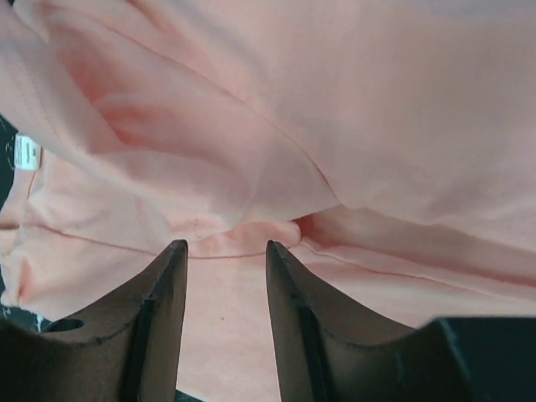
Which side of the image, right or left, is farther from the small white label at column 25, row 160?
right
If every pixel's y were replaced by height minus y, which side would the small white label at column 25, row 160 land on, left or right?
left
